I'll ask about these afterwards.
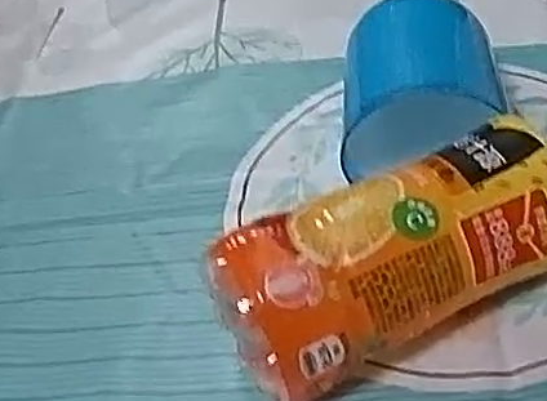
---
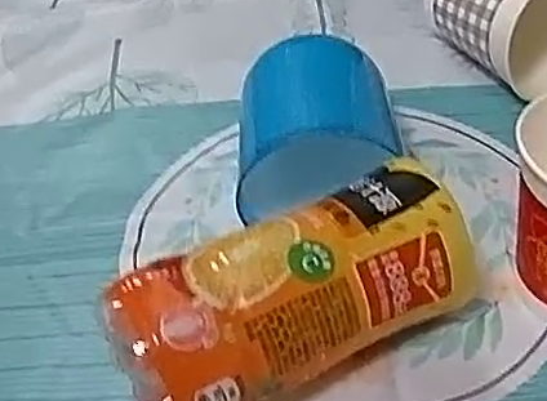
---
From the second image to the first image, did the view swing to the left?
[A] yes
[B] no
[A]
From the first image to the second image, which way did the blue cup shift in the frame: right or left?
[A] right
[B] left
[B]
